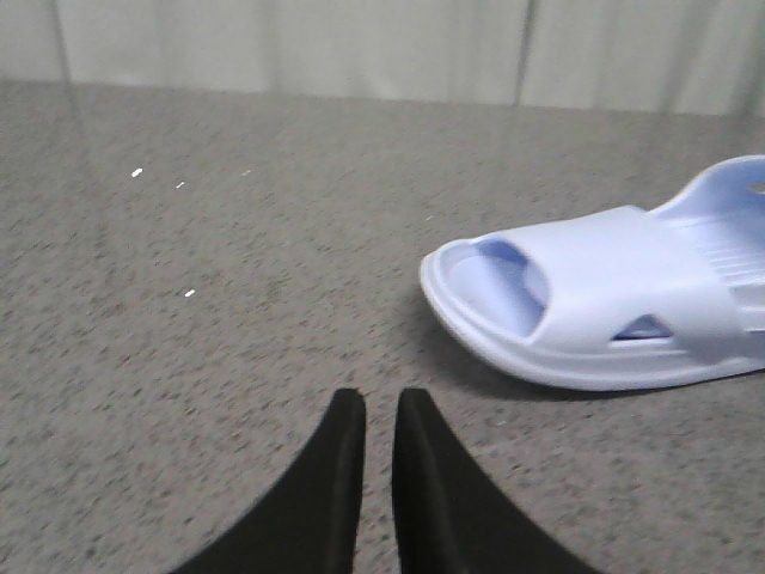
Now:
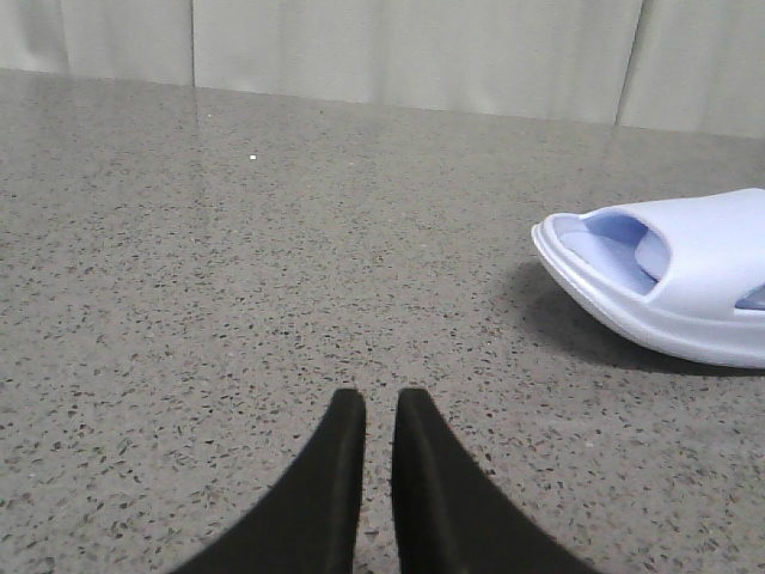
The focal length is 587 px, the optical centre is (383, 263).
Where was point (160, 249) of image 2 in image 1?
[30, 304]
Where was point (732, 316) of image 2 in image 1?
[609, 349]
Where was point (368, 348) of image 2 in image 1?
[262, 408]
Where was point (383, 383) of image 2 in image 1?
[277, 450]
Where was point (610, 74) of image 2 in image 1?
[507, 55]
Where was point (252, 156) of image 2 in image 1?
[136, 171]
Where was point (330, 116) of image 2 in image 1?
[223, 111]
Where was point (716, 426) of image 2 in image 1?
[598, 457]
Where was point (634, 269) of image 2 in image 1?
[523, 294]
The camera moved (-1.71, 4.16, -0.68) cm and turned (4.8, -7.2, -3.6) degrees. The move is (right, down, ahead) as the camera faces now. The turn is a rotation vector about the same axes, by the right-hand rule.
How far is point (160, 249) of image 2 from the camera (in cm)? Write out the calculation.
Match in image 1: (30, 304)
Lens distortion: small
Corrected for the turn = (30, 304) rotated by (-4.8, 7.2, 3.6) degrees = (118, 331)
Disparity in y = 331 − 249 = 82 px
Pixels from centre = 331 − 263 = 68 px
Depth = (focal length × move down − pixels from centre × move ahead) ÷ disparity = (587 × 4.16 − 68 × (-0.68)) ÷ 82 = (2441.92 − (-46.24)) ÷ 82 = 2488.16 ÷ 82 = 30.3 cm
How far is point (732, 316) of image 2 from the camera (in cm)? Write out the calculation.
Match in image 1: (609, 349)
Lens distortion: small
Corrected for the turn = (609, 349) rotated by (-4.8, 7.2, 3.6) degrees = (695, 424)
Disparity in y = 424 − 316 = 108 px
Pixels from centre = 424 − 263 = 161 px
Depth = (focal length × move down − pixels from centre × move ahead) ÷ disparity = (587 × 4.16 − 161 × (-0.68)) ÷ 108 = (2441.92 − (-109.48)) ÷ 108 = 2551.4 ÷ 108 = 23.6 cm
